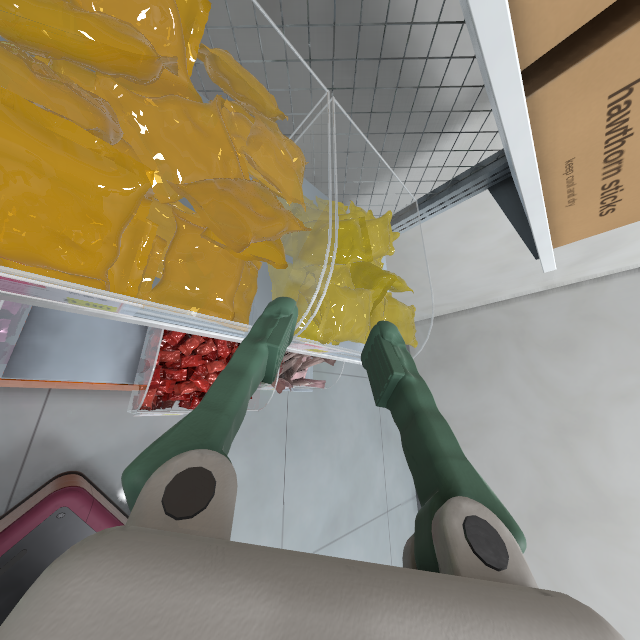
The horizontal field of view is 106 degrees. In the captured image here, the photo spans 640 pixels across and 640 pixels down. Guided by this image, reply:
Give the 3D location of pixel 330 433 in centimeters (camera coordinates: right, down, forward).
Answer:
(5.7, 62.0, 130.9)

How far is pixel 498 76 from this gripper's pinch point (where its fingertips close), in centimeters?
23.3

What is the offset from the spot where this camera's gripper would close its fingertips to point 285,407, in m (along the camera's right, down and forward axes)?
(-0.172, 0.412, 1.014)

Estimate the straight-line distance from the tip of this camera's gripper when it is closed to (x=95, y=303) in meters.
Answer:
0.19

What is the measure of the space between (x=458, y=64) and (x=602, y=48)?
1.525 feet

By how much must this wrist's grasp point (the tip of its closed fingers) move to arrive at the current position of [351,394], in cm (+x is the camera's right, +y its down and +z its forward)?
(19.2, 46.1, 137.2)

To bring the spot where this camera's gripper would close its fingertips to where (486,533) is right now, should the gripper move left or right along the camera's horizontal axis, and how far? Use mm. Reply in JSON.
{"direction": "right", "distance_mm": 31}

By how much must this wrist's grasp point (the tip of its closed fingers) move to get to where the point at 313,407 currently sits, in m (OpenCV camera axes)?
(-0.041, 0.456, 1.134)

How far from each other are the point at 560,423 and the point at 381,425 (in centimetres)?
97.1

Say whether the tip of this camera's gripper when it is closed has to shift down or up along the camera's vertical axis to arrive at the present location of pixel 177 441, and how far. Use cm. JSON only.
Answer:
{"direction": "down", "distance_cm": 2.2}

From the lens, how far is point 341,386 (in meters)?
1.46

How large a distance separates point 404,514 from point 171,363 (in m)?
1.84

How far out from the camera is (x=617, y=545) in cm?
110.3

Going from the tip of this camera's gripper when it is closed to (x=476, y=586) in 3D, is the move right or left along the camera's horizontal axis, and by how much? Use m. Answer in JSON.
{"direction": "right", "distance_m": 0.019}

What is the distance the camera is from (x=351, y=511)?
128.1cm

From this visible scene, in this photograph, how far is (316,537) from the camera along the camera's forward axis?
110.0cm

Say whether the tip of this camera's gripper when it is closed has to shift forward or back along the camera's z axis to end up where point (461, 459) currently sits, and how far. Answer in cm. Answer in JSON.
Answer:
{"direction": "back", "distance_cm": 6.3}

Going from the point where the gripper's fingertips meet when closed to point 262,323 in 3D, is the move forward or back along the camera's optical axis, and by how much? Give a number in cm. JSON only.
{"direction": "back", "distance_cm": 2.6}

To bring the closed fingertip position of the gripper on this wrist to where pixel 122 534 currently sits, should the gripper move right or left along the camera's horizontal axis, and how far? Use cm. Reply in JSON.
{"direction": "left", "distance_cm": 3.4}

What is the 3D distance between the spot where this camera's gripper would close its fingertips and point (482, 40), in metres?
0.22
